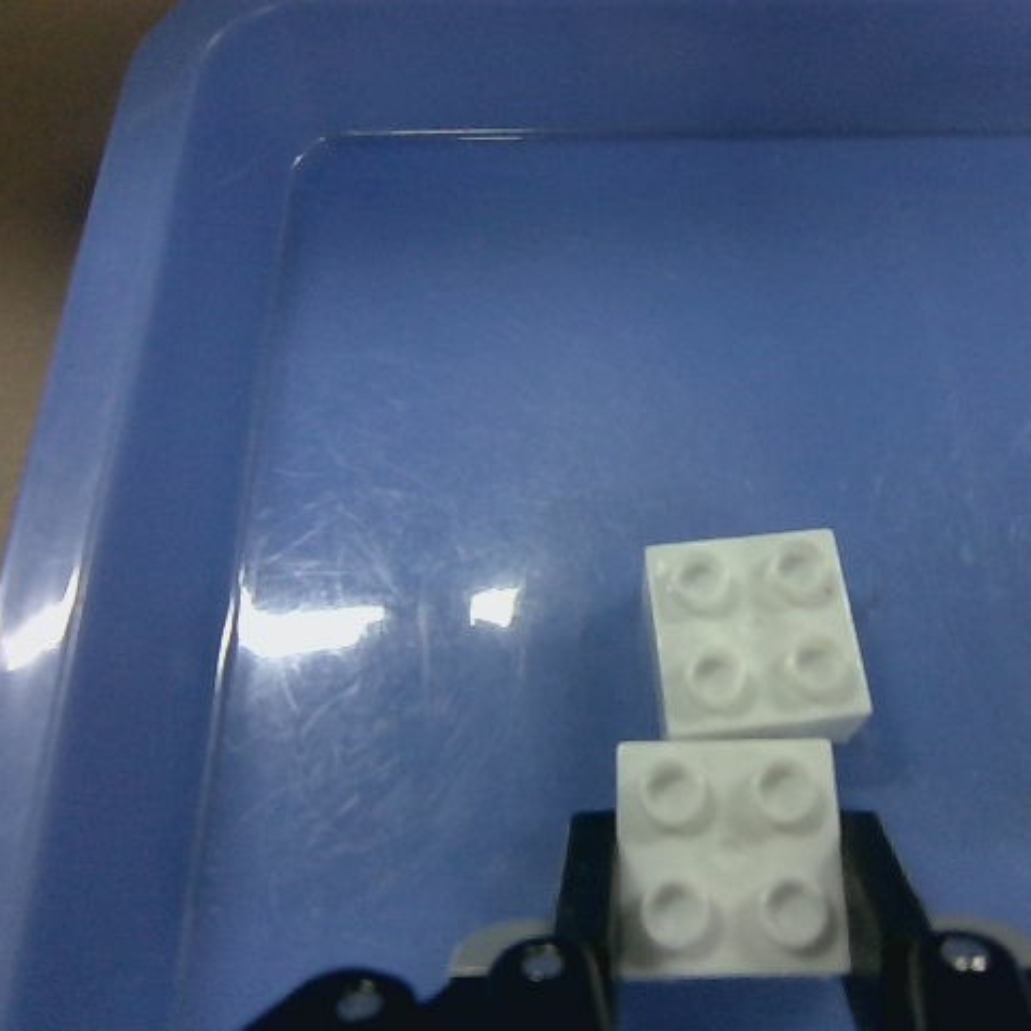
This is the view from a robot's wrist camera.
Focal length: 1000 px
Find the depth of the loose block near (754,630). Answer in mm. 160 millimetres.
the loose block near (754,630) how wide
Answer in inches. 1.3 inches.
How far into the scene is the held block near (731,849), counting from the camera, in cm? 14.2 centimetres.
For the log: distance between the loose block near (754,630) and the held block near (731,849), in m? 0.034 metres.
